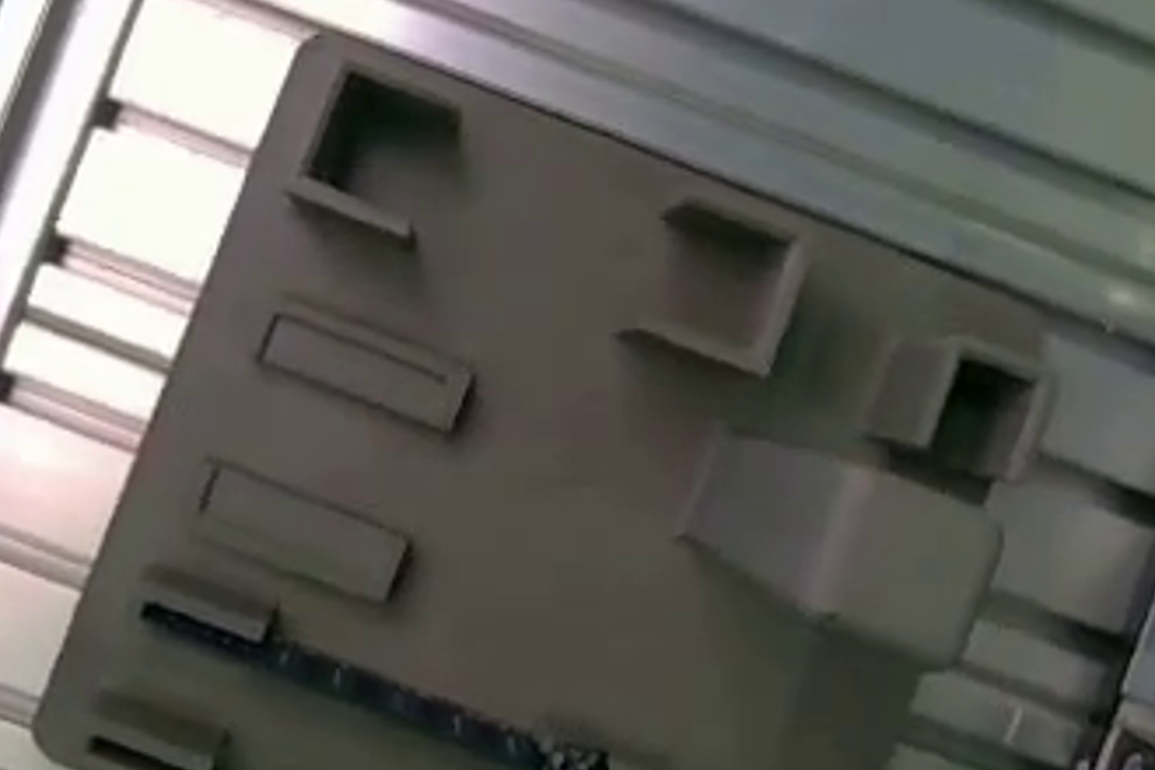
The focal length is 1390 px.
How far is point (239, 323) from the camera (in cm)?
37.1
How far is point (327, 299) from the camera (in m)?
0.37
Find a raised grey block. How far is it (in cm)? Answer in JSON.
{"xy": [845, 551], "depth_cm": 23.5}
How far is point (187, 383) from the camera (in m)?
0.37
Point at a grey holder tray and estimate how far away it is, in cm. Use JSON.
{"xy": [512, 386], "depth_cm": 37.2}
